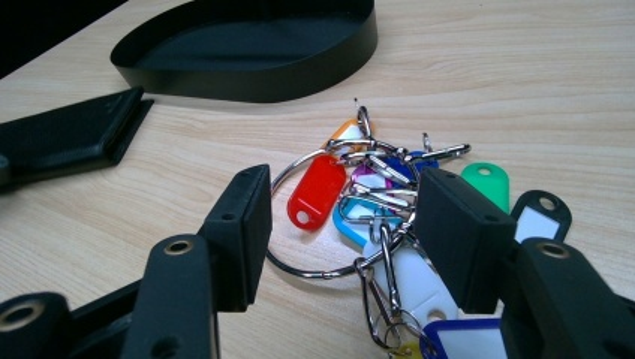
Along the camera's viewing axis, the point at (181, 60) is 0.36 m out.
Measured in 3D, the distance from the keys at (367, 198) to the point at (482, 162) is 0.06 m.
The camera's distance to the point at (17, 334) comes out to 0.05 m.
The distance of the point at (421, 166) from the point at (313, 252) is about 0.07 m.
The picture puts the point at (68, 320) at a depth of 0.06 m.
The range from the camera to the point at (482, 162) is 0.17 m.
From the viewpoint of this photo, the keys at (367, 198) are 0.16 m away.
